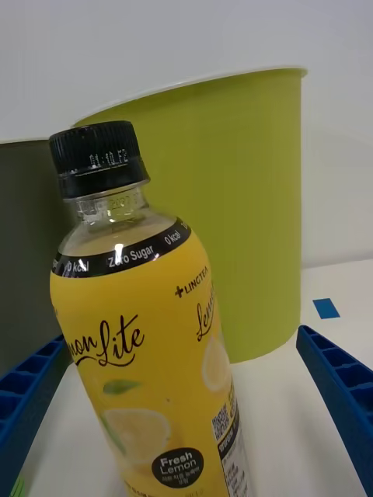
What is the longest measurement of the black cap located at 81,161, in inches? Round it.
1

